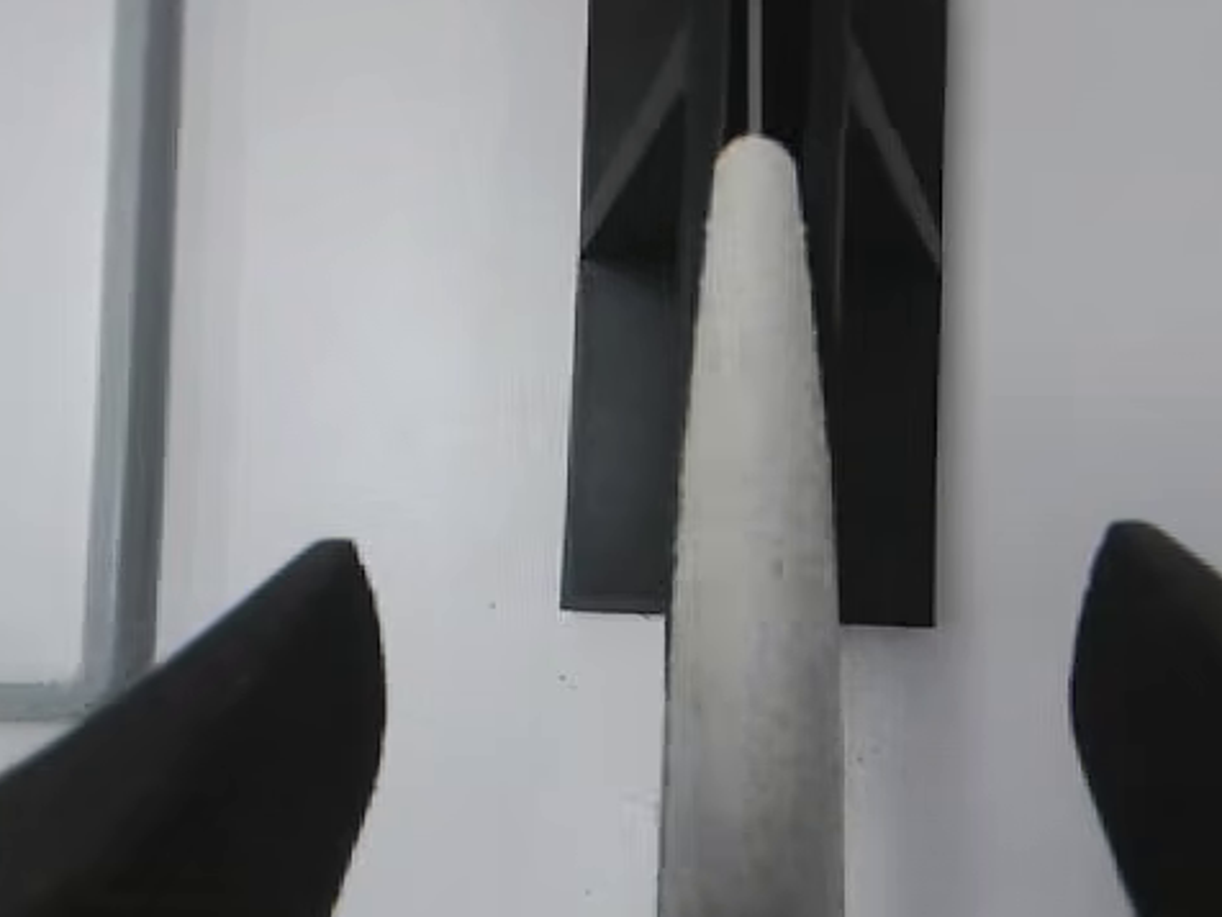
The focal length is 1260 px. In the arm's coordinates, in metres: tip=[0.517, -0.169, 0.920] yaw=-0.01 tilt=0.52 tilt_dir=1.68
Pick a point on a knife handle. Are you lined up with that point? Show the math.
Knife handle: at (748, 622)
Where the gripper would land: (738, 623)
Offset right in the picture ≈ 0.001 m
Offset up in the picture ≈ 0.000 m
Picture right, in the arm's axes = (cos(yaw), sin(yaw)) = (cos(-0.01), sin(-0.01)) = (1.000, -0.010)
Picture up, in the arm's axes = (-sin(yaw), cos(yaw)) = (0.010, 1.000)
Move = offset right × picture right + offset up × picture up = 0.001 × (1.000, -0.010) + 0.000 × (0.010, 1.000) = (0.001, 0.000) m
New position = tip + move = (0.517, -0.169) + (0.001, 0.000) = (0.518, -0.169) m
Distance to move = √(0.001² + 0.000²) = 0.001 m
Lined up (within 0.02 m)? 0.001 < 0.02, so yes
